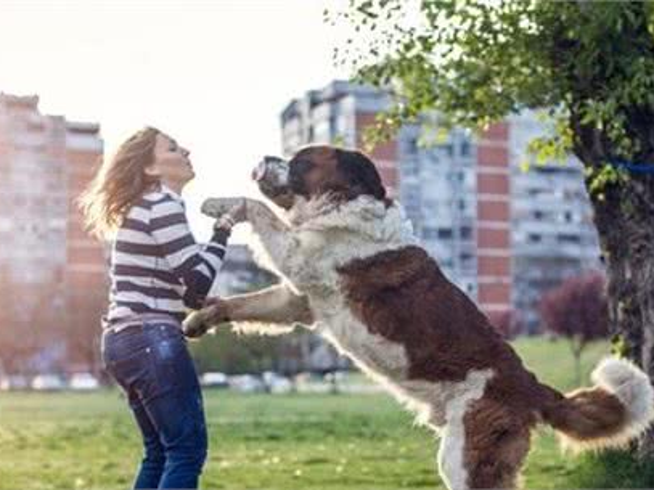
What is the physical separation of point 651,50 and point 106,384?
179 feet

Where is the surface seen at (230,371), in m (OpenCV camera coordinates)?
(-4.44, 5.85, 65.92)

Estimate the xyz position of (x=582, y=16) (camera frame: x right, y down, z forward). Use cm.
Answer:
(182, -163, 1019)

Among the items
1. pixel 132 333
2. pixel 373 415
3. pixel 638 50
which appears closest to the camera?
pixel 132 333

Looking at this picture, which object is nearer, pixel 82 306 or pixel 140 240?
pixel 140 240

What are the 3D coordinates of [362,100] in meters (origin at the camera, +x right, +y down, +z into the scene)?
(1.60, -6.56, 64.86)

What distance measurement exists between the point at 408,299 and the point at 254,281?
157 ft

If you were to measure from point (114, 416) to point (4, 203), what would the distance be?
48337 millimetres

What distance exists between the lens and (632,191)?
1076 centimetres

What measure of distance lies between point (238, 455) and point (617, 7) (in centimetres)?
728

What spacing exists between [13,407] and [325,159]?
3299cm

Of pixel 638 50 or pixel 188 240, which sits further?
pixel 638 50

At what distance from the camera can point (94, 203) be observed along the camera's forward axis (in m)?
6.10

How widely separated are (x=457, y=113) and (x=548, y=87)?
4.29 feet

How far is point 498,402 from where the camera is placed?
6220 millimetres

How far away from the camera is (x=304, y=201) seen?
656 centimetres

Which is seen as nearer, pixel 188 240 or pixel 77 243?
pixel 188 240

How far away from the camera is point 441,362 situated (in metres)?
6.21

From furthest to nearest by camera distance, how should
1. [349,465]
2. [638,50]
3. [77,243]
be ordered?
[77,243] → [349,465] → [638,50]

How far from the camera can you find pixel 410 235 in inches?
257

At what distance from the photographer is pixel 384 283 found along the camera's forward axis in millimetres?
6306

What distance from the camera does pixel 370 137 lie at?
42.1ft

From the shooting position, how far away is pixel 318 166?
6555mm
